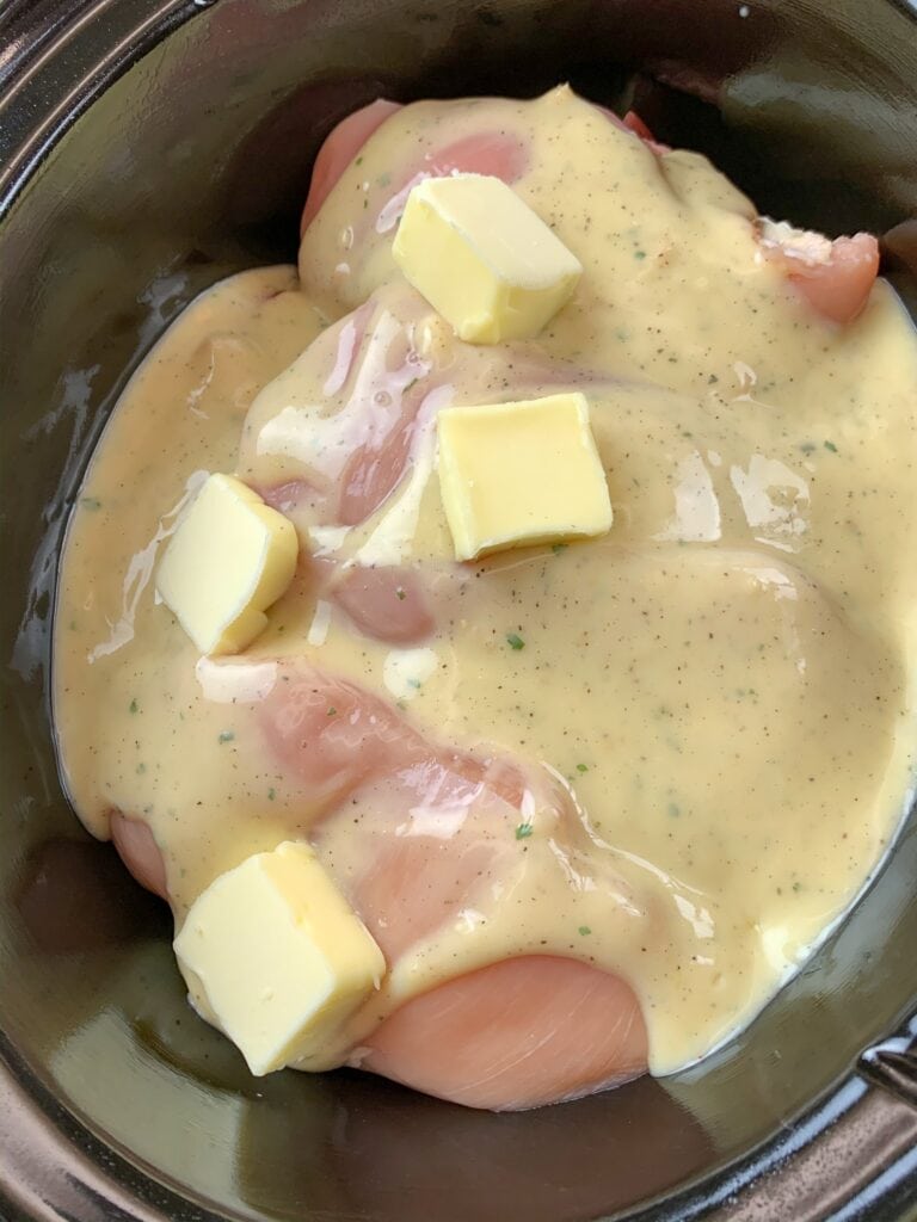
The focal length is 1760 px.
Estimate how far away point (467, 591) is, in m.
0.343
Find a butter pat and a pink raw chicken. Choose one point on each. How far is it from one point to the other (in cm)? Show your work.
Butter pat: pixel (277, 958), depth ≈ 32.9 cm
Pink raw chicken: pixel (503, 159), depth ≈ 38.1 cm
Difference in the image plane ≈ 16.8 cm
Depth difference = 38.1 − 32.9 = 5.2 cm
Total distance = √(difference in the image plane² + depth difference²) = √(16.8² + 5.2²) = 17.6 cm
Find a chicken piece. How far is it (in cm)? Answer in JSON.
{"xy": [428, 884], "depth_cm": 33.6}
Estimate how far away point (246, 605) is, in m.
0.344
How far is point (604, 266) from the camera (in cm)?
36.5
